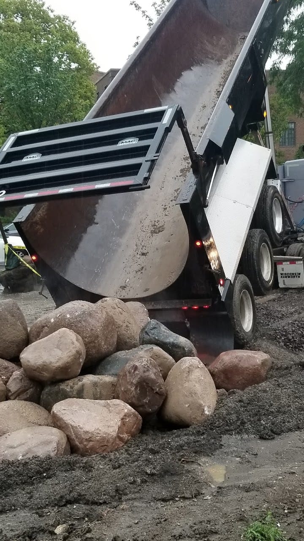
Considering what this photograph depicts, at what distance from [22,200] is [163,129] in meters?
1.29

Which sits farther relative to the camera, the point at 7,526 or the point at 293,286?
the point at 293,286

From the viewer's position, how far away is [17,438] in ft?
10.2

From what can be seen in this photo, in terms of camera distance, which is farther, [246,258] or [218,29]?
[218,29]

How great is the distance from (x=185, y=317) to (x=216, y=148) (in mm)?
1639

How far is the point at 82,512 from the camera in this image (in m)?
2.44

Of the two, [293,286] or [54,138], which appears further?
[293,286]

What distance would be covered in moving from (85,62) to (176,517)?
28.0m

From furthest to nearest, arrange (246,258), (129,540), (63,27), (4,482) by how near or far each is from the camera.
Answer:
(63,27) > (246,258) > (4,482) > (129,540)

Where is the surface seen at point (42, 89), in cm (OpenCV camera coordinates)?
(-373, -613, 1772)

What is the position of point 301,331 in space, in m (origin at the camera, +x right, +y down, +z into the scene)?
(1.61, 0.66, 5.62)

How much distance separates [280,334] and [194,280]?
133 centimetres

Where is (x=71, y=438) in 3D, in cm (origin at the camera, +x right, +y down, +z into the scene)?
(-49, 102, 318)

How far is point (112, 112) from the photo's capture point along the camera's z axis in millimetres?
6430

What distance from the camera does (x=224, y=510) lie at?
233 cm

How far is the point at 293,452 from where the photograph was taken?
2.98 meters

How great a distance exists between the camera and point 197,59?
27.0ft

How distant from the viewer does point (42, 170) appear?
4398mm

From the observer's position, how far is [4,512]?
2529 mm

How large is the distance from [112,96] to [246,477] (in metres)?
5.04

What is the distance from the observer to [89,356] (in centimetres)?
391

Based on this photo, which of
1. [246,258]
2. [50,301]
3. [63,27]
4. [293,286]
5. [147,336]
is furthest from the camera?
[63,27]

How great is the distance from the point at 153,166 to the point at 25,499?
2.39 m
